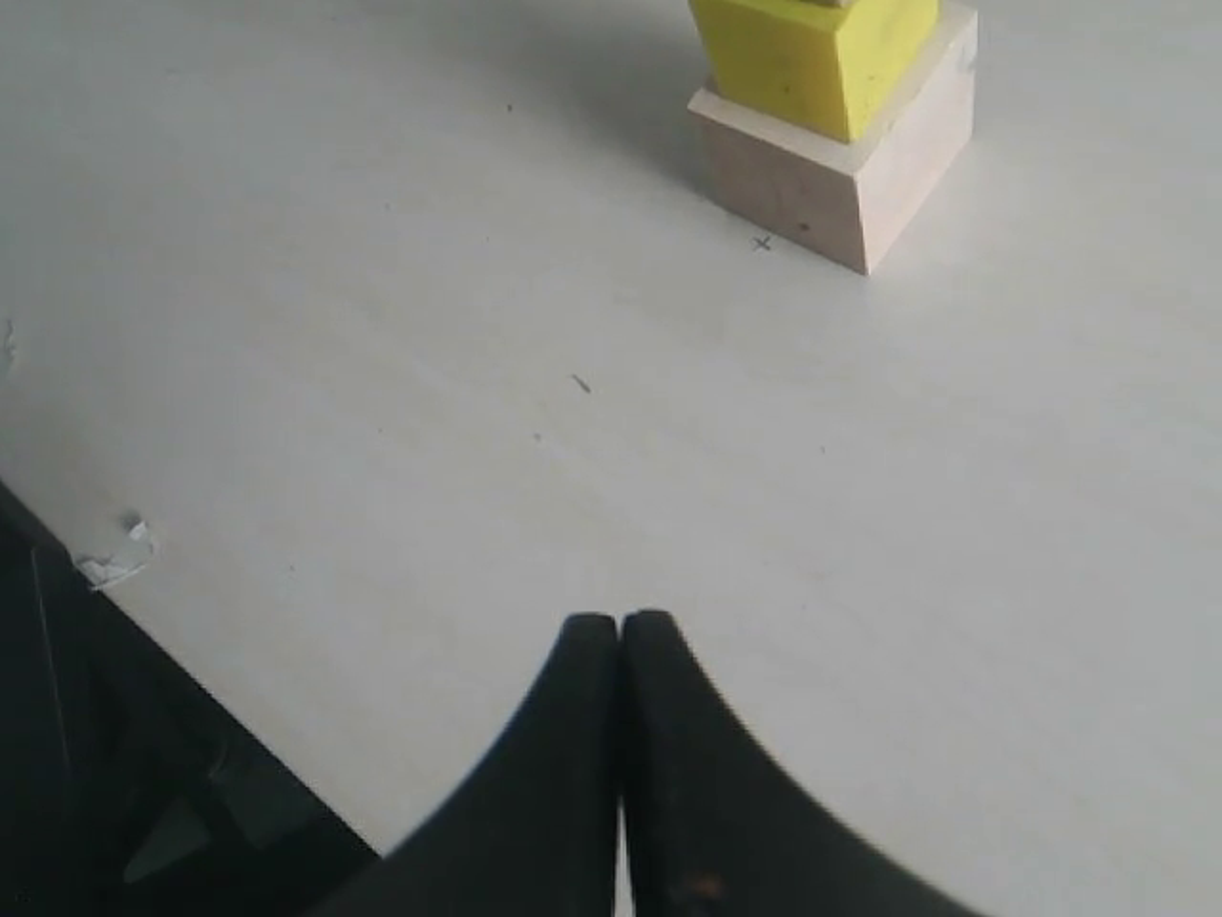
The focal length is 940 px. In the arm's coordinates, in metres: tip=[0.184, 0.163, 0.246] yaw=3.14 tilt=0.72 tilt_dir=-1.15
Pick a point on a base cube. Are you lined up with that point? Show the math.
Base cube: at (869, 182)
Spot straight below the gripper: (831, 701)
Gap right in the image ≈ 0.030 m
Gap up in the image ≈ 0.190 m
Image right, in the arm's axes = (cos(yaw), sin(yaw)) = (cos(3.14), sin(3.14)) = (-1.000, 0.002)
Image up, in the arm's axes = (-sin(yaw), cos(yaw)) = (-0.002, -1.000)
Move = gap right * image right + gap up * image up = 0.030 * (-1.000, 0.002) + 0.190 * (-0.002, -1.000) = (-0.030, -0.190) m
Target = tip + move = (0.184, 0.163) + (-0.030, -0.190) = (0.154, -0.027) m
Length of the move = sqrt((-0.030)^2 + (-0.190)^2) = 0.192 m
Lined up (within 0.02 m)? 0.192 >= 0.02, so no
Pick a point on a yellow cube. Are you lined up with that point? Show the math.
Yellow cube: at (812, 58)
Spot straight below the gripper: (831, 701)
Gap right in the image ≈ 0.016 m (as if seen from straight overhead; perspective puts the point's pixel left of the landing spot)
Gap up in the image ≈ 0.207 m
Image right, in the arm's axes = (cos(yaw), sin(yaw)) = (cos(3.14), sin(3.14)) = (-1.000, 0.002)
Image up, in the arm's axes = (-sin(yaw), cos(yaw)) = (-0.002, -1.000)
Move = gap right * image right + gap up * image up = 0.016 * (-1.000, 0.002) + 0.207 * (-0.002, -1.000) = (-0.016, -0.207) m
Target = tip + move = (0.184, 0.163) + (-0.016, -0.207) = (0.168, -0.044) m
Length of the move = sqrt((-0.016)^2 + (-0.207)^2) = 0.208 m
Lined up (within 0.02 m)? 0.208 >= 0.02, so no
